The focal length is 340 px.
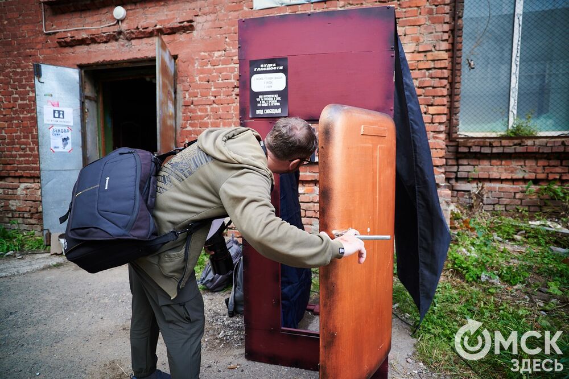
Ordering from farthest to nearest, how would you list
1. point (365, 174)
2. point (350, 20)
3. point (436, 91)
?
1. point (436, 91)
2. point (350, 20)
3. point (365, 174)

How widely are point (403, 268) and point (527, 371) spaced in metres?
0.93

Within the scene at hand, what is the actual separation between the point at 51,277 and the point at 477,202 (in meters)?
5.45

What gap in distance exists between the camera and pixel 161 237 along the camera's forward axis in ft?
5.00

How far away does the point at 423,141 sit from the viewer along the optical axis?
7.28 feet

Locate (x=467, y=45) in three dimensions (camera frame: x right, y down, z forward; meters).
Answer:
(2.53, -1.99, 4.71)

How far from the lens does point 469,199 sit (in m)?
4.69

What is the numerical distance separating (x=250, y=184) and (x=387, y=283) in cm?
105

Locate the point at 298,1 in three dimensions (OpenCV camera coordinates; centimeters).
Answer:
(17, -225, 407)

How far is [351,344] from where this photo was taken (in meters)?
1.55

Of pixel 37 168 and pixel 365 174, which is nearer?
pixel 365 174

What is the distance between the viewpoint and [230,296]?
3.17 metres

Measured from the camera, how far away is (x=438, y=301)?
9.61 feet

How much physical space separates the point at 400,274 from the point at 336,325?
1362 mm

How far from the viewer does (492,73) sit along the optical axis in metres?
4.68

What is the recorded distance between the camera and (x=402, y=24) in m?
3.80

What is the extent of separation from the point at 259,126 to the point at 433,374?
198 centimetres

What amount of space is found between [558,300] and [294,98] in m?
2.81

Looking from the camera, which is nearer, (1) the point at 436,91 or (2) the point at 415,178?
(2) the point at 415,178

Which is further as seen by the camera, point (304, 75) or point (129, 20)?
point (129, 20)

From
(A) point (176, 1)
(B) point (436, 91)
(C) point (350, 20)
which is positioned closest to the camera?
(C) point (350, 20)

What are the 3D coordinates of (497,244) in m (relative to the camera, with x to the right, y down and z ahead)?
(2.44, 0.64, 3.91)

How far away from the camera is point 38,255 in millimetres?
4742
